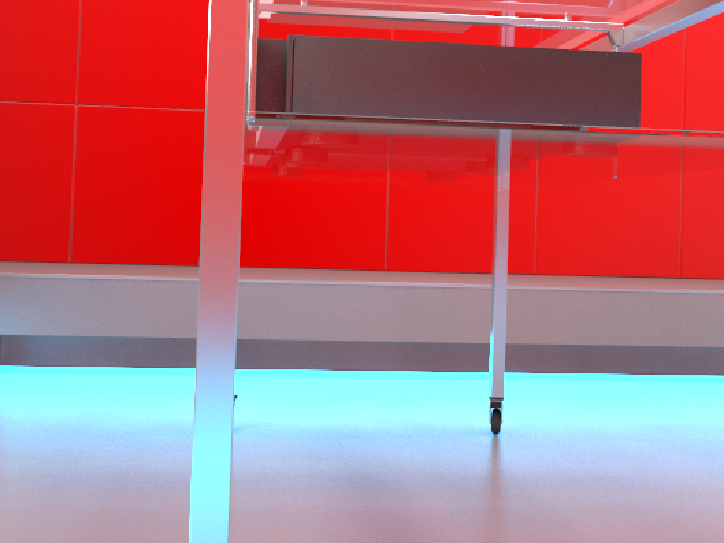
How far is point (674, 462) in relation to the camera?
2144mm

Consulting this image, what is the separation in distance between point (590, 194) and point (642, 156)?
293 cm

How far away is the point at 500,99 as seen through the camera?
1.11 metres

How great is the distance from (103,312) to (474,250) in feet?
4.50

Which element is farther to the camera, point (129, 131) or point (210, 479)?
point (129, 131)

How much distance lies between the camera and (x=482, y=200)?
3985 millimetres

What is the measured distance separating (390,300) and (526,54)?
207 centimetres

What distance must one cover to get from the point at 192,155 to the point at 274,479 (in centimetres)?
211

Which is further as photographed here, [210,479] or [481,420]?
[481,420]

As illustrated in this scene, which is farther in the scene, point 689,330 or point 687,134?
point 689,330

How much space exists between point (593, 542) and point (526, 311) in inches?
64.1

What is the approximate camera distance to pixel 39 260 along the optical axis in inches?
151

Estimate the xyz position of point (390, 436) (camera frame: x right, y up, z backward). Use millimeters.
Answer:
(55, -313, -2334)

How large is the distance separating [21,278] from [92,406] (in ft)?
1.95

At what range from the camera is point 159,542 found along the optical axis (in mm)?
1549

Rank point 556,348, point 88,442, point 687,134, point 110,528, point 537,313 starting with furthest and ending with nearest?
1. point 556,348
2. point 537,313
3. point 88,442
4. point 110,528
5. point 687,134

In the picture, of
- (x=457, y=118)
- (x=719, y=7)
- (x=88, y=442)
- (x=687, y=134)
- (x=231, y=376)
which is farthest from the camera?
(x=88, y=442)

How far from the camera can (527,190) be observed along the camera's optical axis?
13.1ft

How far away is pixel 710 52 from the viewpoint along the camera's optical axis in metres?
4.05

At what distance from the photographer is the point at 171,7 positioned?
385cm

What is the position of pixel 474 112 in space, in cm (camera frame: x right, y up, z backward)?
(10, 15, -111)

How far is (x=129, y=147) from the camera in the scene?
3.86m

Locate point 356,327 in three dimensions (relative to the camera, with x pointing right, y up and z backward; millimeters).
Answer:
(-13, -143, -3153)
